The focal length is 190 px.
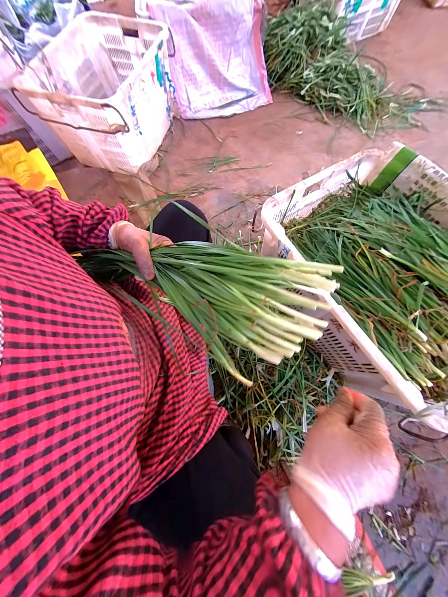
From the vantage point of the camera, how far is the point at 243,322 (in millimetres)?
273

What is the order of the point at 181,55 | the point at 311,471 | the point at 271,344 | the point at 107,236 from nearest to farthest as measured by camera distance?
the point at 311,471 → the point at 271,344 → the point at 107,236 → the point at 181,55

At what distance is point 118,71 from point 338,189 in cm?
164.4

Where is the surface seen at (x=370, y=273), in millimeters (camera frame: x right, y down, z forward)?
(391, -68, 509)

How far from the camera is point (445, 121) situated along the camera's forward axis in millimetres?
1246

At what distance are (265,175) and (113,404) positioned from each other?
127.4cm

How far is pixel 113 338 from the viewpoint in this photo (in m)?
0.224

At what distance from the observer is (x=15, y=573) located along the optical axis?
0.328ft

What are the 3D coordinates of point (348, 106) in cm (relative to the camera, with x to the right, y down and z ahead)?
(81.8, -125.7, 124.4)

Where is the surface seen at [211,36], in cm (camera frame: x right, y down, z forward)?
(-7.4, -152.2, 110.3)

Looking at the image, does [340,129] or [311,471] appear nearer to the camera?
[311,471]

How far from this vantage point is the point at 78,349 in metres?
0.184

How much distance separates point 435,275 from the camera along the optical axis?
45.4 centimetres

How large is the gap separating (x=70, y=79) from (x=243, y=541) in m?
1.828

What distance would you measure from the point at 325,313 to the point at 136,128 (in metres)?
1.235

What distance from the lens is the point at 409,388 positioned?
15.50 inches

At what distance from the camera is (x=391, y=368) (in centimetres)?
41.1

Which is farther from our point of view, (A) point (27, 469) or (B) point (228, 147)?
(B) point (228, 147)

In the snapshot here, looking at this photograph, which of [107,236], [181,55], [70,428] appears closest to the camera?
[70,428]

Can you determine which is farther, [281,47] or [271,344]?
[281,47]

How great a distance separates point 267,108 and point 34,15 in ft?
4.815

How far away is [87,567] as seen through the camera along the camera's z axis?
0.495 feet

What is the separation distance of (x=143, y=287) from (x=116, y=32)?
64.97 inches
